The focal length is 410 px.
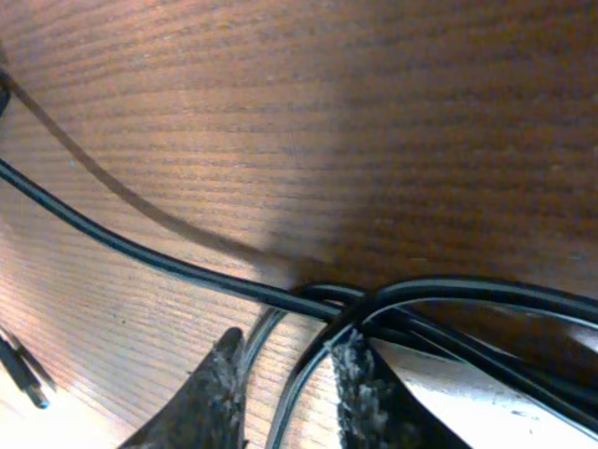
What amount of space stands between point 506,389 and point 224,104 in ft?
0.263

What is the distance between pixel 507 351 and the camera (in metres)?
0.075

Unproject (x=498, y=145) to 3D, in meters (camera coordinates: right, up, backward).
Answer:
(0.031, 0.012, -0.064)

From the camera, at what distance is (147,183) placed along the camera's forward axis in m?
0.109

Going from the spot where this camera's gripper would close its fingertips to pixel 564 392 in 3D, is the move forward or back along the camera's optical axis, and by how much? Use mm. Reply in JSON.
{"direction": "back", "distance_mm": 26}

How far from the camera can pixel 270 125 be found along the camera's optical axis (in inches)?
3.26

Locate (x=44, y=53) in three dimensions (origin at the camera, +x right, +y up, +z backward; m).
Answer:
(-0.072, 0.048, -0.110)

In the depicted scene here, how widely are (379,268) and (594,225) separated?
1.44 inches

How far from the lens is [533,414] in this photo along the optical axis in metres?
0.077

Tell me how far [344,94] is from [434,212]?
0.027 m

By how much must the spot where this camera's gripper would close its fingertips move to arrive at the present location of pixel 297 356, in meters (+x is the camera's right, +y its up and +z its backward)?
(0.003, 0.001, -0.009)

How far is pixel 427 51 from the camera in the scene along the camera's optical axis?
0.209 ft

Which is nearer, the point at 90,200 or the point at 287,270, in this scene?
the point at 287,270

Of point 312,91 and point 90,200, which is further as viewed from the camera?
point 90,200

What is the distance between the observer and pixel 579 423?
0.068 m

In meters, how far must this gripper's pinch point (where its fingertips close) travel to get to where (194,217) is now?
0.044

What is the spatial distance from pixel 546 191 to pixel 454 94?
2.1cm

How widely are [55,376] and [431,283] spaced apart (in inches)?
8.27

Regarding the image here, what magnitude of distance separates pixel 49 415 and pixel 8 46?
0.709 feet

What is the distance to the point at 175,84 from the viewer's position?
0.091m

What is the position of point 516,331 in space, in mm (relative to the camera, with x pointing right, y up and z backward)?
(38, -19, -73)

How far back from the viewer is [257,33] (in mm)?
76

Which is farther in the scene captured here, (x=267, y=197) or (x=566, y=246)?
(x=267, y=197)

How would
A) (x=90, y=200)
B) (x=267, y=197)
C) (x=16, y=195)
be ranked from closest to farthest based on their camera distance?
(x=267, y=197)
(x=90, y=200)
(x=16, y=195)

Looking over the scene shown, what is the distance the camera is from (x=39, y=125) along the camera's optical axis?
12.5 cm

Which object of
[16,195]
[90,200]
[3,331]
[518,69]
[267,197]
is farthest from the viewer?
[3,331]

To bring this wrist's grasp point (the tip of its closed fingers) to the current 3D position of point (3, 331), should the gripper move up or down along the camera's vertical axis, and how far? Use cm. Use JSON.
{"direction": "down", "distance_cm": 2.6}
